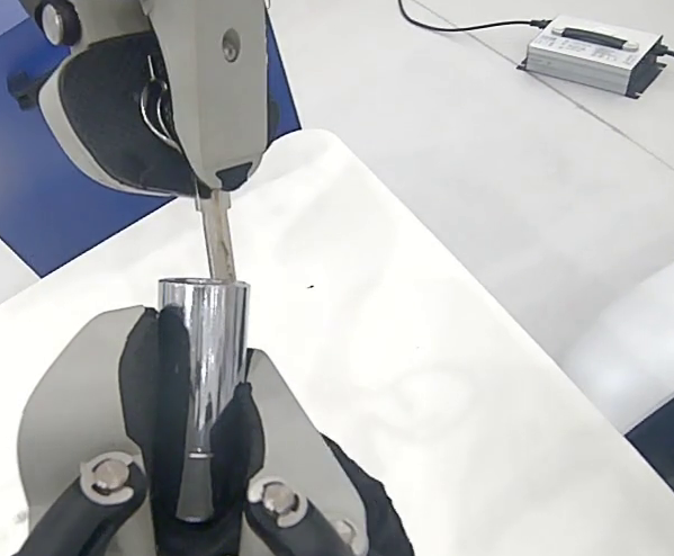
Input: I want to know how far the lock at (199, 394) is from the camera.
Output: approximately 102 millimeters
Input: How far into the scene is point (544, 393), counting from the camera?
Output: approximately 414 millimeters
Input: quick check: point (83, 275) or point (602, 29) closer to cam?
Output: point (83, 275)
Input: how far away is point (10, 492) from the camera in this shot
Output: approximately 396 millimeters
